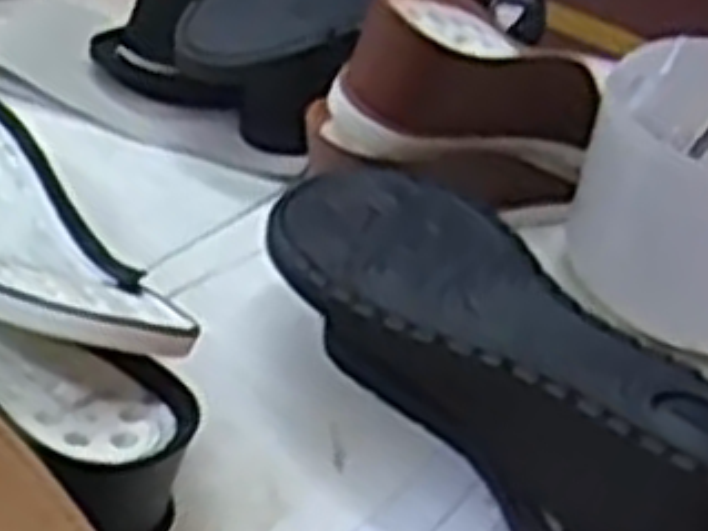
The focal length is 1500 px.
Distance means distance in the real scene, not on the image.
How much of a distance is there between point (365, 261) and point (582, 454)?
104mm

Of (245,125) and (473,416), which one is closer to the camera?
(473,416)

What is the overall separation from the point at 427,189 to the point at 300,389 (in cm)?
9.2

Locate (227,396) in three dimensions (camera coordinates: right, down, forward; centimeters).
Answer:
(-4.8, 5.0, 57.4)

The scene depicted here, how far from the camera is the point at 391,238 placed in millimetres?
563

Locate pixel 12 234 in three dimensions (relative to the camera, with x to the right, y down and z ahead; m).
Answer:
(-0.129, -0.012, 0.556)

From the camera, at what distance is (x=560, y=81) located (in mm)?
653

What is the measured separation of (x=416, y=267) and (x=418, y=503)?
0.085 meters

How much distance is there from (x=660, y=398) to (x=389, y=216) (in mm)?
126

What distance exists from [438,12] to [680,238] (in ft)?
0.455

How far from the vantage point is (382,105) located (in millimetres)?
629

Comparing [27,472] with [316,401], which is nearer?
[27,472]

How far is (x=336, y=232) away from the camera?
0.564 meters

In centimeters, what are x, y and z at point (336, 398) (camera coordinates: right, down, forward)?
(-0.7, 5.2, 58.8)

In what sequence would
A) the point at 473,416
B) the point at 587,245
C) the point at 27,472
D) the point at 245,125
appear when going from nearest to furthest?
the point at 27,472 < the point at 473,416 < the point at 587,245 < the point at 245,125

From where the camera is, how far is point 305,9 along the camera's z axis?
0.713m

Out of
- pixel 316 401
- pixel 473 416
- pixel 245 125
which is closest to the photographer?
pixel 473 416

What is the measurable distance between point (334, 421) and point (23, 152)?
169 millimetres

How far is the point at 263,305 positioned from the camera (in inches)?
24.43

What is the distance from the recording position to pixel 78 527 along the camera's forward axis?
1.441 feet

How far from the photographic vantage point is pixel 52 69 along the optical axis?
29.59 inches

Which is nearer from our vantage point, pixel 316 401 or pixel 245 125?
pixel 316 401

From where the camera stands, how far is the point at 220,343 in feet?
1.955
